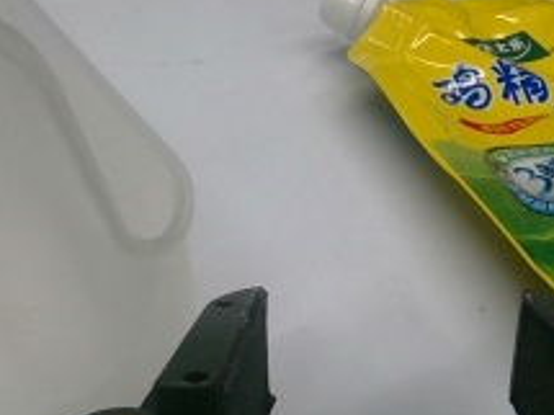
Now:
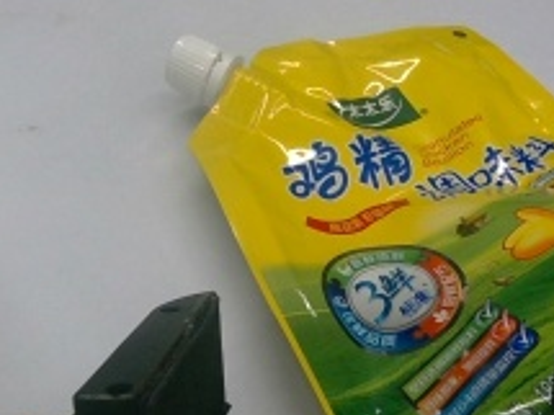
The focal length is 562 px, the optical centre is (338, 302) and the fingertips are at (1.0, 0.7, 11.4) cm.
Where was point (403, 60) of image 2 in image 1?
[528, 11]
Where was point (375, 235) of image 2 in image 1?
[523, 137]
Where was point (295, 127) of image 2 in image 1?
[440, 51]
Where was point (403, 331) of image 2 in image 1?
out of view
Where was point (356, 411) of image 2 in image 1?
[541, 250]
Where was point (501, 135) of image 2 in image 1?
out of view
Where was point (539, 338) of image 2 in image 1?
out of view
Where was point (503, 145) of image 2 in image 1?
out of view
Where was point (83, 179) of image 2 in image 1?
[245, 96]
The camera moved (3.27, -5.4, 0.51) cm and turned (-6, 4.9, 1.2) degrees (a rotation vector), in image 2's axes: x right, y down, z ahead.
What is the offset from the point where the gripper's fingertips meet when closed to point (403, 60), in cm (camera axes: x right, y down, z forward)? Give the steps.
Match in image 1: (528, 11)
Lens distortion: small
Corrected for the turn = (528, 11) rotated by (6, -4.9, -1.2) degrees = (479, -63)
Disparity in y = -63 − 60 = -123 px
Pixels from centre = -63 − 302 = -365 px
Depth = (focal length × move down − pixels from centre × move ahead) / disparity = (562 × (-5.4) − (-365) × 0.51) / (-123) = (-3034.8 − (-186.15)) / (-123) = -2848.65 / (-123) = 23.2 cm
Right of the camera = (x − centre x) × depth / focal length = (403 − 338) × 23.2 / 562 = 2.7 cm
Down from the camera = (y − centre y) × depth / focal length = (60 − 302) × 23.2 / 562 = -10.0 cm
Offset = (right, down, depth) − fingertips = (2.7, -10.0, 23.2) − (1.0, 0.7, 11.4) = (1.7, -10.7, 11.8) cm
Between the fingers? no
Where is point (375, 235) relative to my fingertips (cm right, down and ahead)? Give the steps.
Match in image 1: (523, 137)
Lens distortion: small
Corrected for the turn = (523, 137) rotated by (6, -4.9, -1.2) degrees = (473, 72)
Disparity in y = 72 − 235 = -163 px
Pixels from centre = 72 − 302 = -230 px
Depth = (focal length × move down − pixels from centre × move ahead) / disparity = (562 × (-5.4) − (-230) × 0.51) / (-163) = (-3034.8 − (-117.3)) / (-163) = -2917.5 / (-163) = 17.9 cm
Right of the camera = (x − centre x) × depth / focal length = (375 − 338) × 17.9 / 562 = 1.2 cm
Down from the camera = (y − centre y) × depth / focal length = (235 − 302) × 17.9 / 562 = -2.1 cm
Offset = (right, down, depth) − fingertips = (1.2, -2.1, 17.9) − (1.0, 0.7, 11.4) = (0.2, -2.8, 6.5) cm
Between the fingers? no
